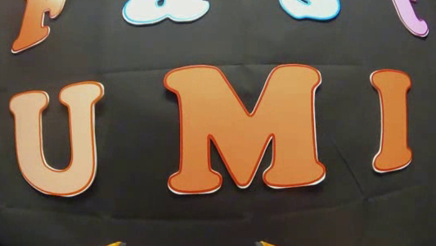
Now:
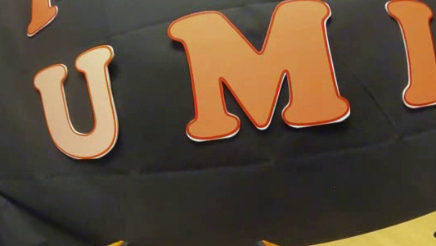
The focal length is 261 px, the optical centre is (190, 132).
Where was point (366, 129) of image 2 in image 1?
[337, 190]
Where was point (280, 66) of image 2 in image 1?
[267, 130]
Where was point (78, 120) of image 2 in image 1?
[53, 154]
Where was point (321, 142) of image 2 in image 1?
[294, 201]
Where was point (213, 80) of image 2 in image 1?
[201, 136]
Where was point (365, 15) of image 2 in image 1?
[351, 85]
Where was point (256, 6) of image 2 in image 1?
[253, 67]
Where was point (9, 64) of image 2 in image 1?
out of view
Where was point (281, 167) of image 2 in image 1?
[255, 223]
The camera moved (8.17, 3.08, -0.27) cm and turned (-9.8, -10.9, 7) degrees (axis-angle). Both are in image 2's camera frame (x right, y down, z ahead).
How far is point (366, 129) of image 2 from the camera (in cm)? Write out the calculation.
Match in image 1: (337, 190)
Lens distortion: too large to triangulate
Estimated depth ≈ 53.3 cm
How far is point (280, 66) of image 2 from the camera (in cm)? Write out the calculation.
Match in image 1: (267, 130)
Lens distortion: too large to triangulate
Estimated depth ≈ 55.0 cm
